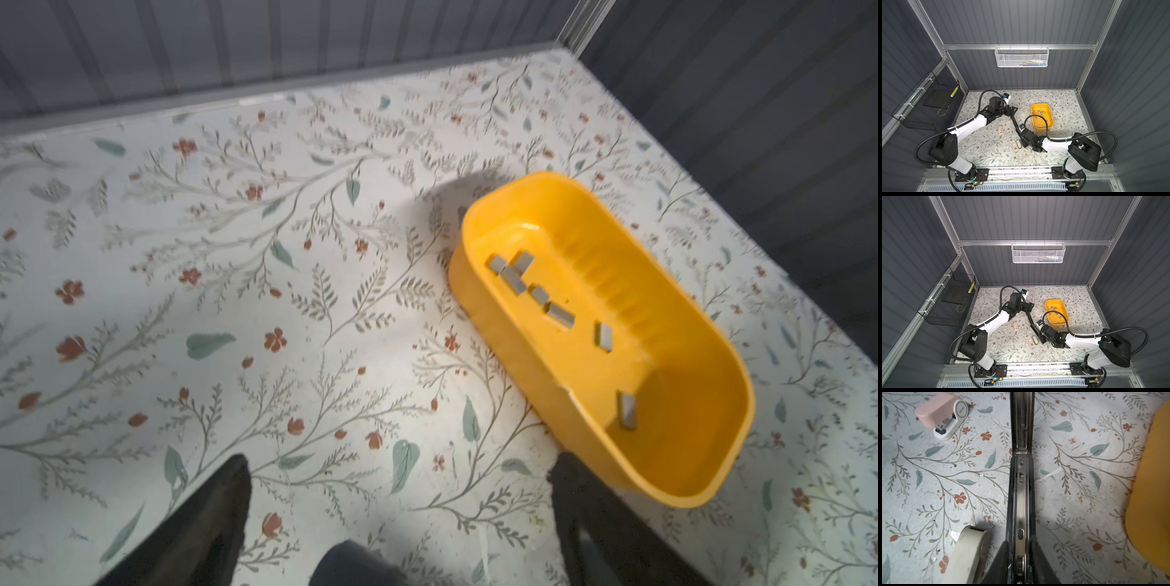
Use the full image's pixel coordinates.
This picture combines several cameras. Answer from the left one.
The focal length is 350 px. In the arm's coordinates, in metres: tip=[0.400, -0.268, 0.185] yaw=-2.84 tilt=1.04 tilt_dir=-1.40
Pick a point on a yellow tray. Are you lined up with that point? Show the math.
Yellow tray: pixel (496, 327)
Spot straight below the gripper: (340, 495)
Error right in the picture ≈ 0.109 m
Error up in the picture ≈ 0.104 m
Picture right, in the arm's axes = (cos(yaw), sin(yaw)) = (cos(-2.84), sin(-2.84)) = (-0.955, -0.297)
Picture up, in the arm's axes = (-sin(yaw), cos(yaw)) = (0.297, -0.955)
Move = error right · picture right + error up · picture up = 0.109 · (-0.955, -0.297) + 0.104 · (0.297, -0.955) = (-0.073, -0.132) m
Goal = tip + move = (0.400, -0.268) + (-0.073, -0.132) = (0.327, -0.400) m
Length of the move = √((-0.073)² + (-0.132)²) = 0.151 m
Lined up (within 0.02 m)? 0.151 ≥ 0.02, so no
